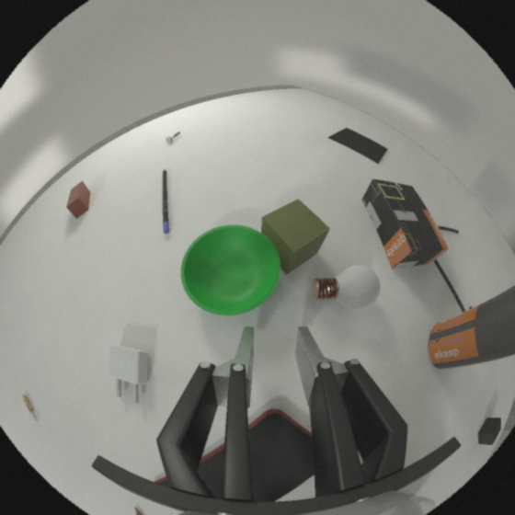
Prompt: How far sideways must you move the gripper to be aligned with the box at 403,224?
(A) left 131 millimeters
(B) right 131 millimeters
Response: B

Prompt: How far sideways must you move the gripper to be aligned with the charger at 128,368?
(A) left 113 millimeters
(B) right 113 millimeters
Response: A

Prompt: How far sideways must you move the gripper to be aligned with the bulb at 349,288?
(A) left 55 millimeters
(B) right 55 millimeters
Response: B

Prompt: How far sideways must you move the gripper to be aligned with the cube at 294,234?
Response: right 15 millimeters

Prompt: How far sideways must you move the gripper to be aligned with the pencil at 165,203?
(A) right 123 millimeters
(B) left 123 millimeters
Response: B

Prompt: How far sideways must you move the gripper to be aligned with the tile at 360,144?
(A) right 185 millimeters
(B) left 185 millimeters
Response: A

